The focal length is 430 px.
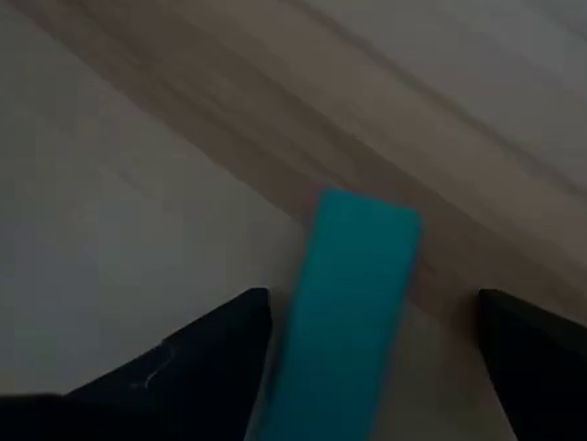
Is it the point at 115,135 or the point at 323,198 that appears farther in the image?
the point at 115,135

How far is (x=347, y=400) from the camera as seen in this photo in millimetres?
90

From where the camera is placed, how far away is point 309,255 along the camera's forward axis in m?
0.096

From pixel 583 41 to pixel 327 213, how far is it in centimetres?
8.5

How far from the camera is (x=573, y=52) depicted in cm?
10.8

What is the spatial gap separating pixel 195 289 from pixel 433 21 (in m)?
0.094

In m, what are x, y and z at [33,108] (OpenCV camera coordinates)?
(-0.070, -0.030, 0.123)

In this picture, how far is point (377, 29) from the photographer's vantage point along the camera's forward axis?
0.115 meters

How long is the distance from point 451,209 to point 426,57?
0.136ft

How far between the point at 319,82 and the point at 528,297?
76mm

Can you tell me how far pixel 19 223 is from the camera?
0.118 meters

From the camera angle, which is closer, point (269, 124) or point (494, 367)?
point (494, 367)

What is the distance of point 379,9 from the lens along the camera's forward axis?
0.116 m

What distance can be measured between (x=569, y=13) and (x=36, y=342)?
0.535ft

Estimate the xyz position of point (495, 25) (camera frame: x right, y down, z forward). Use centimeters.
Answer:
(5.5, -5.3, 11.1)

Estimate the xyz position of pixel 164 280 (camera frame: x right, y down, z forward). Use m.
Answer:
(-0.032, 0.015, 0.111)

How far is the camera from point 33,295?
114mm

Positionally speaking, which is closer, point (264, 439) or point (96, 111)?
point (264, 439)

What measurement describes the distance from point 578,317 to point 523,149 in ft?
0.144

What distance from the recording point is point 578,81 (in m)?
0.106

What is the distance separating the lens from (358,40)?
0.378 ft
